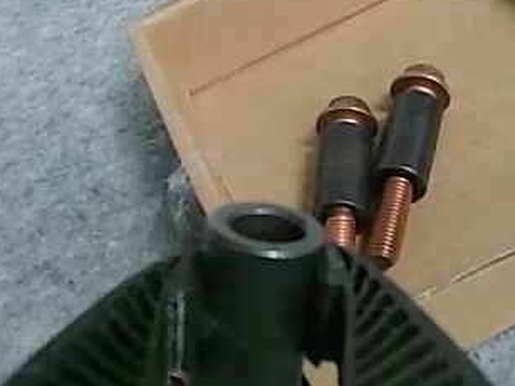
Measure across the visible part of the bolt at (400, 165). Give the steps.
Actual size: about 1.7 cm
Opposite edges: (377, 160), (429, 172)
Apparent size = sqrt((429 - 377)^2 + (172 - 160)^2) = 53 px
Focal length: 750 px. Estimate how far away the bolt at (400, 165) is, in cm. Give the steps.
Distance = focal length * actual size / apparent size = 750 * 1.7 / 53 = 24.1 cm
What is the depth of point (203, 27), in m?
0.288
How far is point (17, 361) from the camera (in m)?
0.235
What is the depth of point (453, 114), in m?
0.262
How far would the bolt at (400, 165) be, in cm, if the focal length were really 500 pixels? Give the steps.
Distance = focal length * actual size / apparent size = 500 * 1.7 / 53 = 16.0 cm
